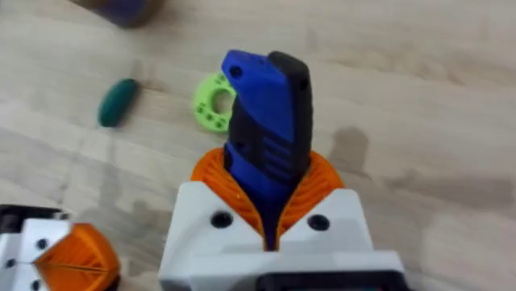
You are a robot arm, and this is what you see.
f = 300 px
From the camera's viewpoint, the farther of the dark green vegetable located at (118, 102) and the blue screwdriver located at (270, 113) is the dark green vegetable.
